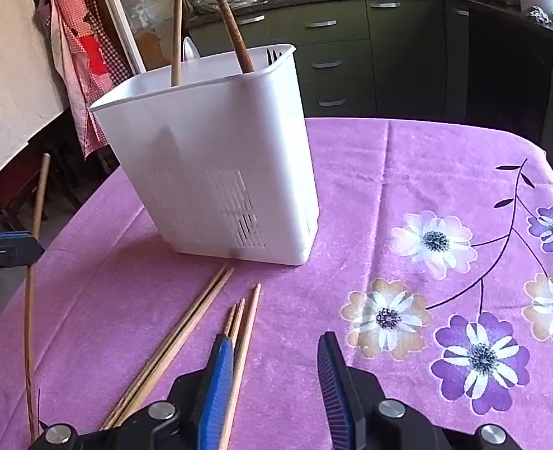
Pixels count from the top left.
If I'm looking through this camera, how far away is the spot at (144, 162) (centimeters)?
23.7cm
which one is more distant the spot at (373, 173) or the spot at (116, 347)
the spot at (373, 173)
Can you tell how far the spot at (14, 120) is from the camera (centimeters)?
85.6cm
